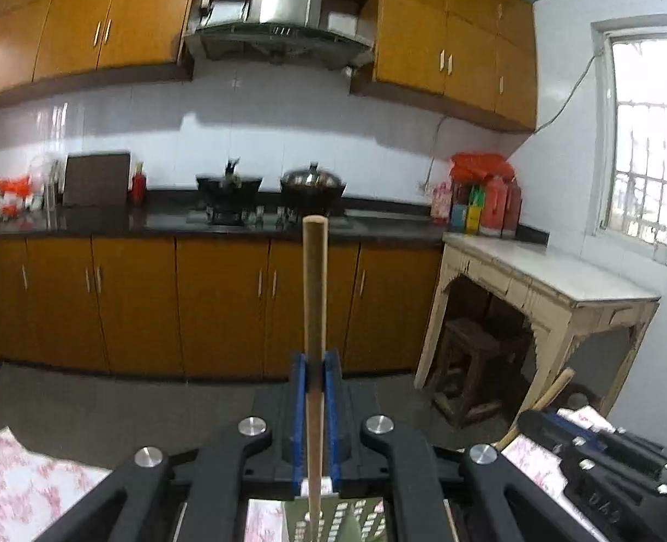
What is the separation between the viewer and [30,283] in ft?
3.47

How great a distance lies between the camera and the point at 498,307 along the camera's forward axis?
5.395 feet

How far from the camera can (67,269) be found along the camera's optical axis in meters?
1.10

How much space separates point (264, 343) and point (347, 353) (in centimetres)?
41.0

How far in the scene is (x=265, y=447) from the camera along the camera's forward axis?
7.4cm

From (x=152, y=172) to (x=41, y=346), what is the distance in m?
1.11

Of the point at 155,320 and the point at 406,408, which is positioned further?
the point at 406,408

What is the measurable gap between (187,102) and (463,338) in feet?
5.89

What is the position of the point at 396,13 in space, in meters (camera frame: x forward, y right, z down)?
(1.297, 0.334, -1.289)

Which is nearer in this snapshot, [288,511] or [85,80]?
[288,511]

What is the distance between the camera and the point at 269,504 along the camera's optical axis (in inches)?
13.78

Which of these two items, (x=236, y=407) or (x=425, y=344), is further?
(x=425, y=344)

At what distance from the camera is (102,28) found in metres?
0.96

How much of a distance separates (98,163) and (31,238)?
2.040 feet

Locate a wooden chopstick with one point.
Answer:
(316, 294)

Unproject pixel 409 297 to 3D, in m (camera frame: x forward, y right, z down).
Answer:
(1.567, 0.362, 0.127)

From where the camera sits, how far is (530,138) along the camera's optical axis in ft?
5.79

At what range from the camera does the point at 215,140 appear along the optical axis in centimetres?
163.6
